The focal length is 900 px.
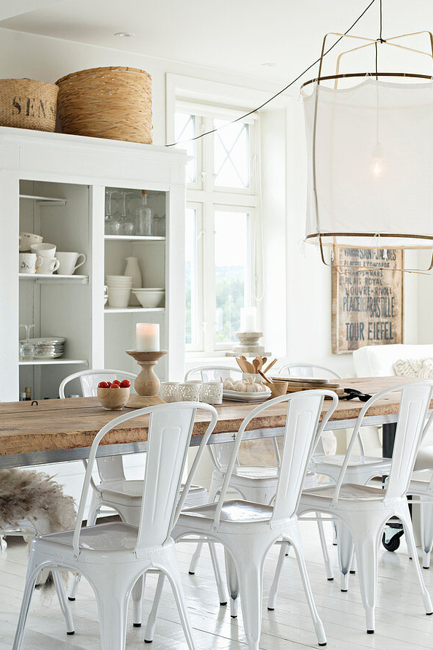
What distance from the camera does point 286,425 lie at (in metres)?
2.78

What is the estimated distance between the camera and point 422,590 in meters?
3.27

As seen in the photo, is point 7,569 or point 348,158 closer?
point 348,158

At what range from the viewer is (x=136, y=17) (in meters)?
4.63

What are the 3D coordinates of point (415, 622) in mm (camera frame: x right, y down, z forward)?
(702, 1047, 3188)

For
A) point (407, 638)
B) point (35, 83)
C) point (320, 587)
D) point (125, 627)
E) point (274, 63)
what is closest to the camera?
point (125, 627)

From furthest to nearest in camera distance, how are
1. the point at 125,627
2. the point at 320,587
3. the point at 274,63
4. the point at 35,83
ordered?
the point at 274,63, the point at 35,83, the point at 320,587, the point at 125,627

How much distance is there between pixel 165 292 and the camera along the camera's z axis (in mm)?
4955

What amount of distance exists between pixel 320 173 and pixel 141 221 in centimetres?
176

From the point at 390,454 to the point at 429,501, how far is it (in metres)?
0.90

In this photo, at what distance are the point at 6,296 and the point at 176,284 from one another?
3.43ft

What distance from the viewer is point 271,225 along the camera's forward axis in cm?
624

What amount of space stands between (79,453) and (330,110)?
1.54 metres

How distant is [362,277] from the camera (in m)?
6.74

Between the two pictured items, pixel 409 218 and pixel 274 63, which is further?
pixel 274 63

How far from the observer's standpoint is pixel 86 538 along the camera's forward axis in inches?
104

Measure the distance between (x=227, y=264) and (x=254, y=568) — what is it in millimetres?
3558

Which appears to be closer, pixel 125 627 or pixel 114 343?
pixel 125 627

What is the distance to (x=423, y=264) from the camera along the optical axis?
24.2 feet

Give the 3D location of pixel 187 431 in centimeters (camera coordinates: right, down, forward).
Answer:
(-8, 29, 249)

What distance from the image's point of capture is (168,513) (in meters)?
2.52

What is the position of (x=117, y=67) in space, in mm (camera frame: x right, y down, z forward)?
(-511, -1331, 4676)

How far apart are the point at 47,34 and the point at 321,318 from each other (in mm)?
2713
